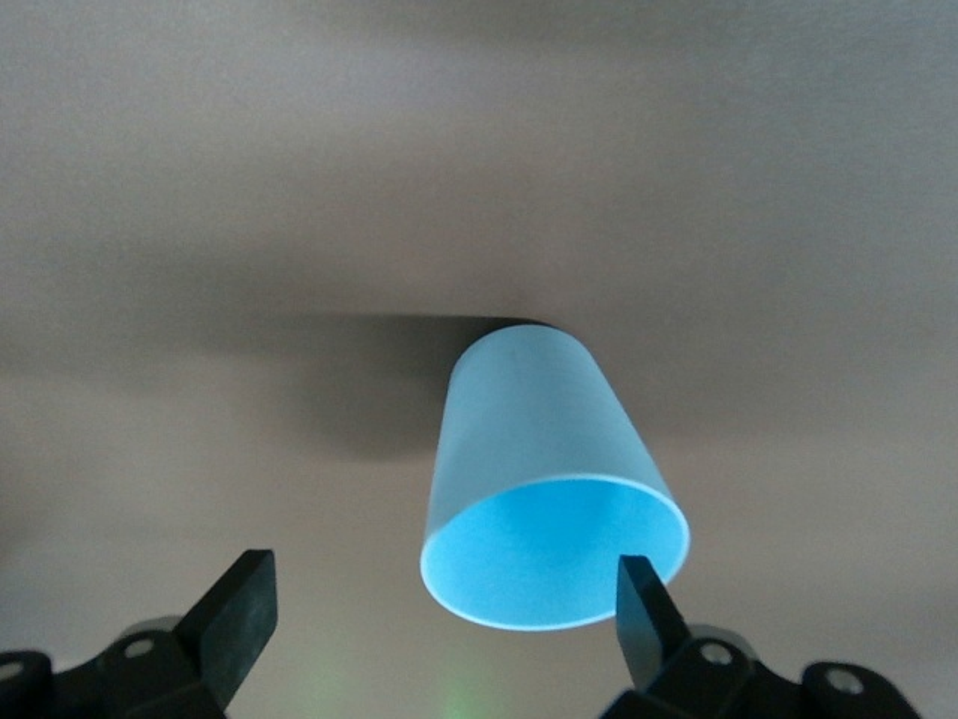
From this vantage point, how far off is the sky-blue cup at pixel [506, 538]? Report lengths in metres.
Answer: That's 0.208m.
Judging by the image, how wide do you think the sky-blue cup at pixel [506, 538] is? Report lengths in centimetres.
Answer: I'd estimate 7.0cm.
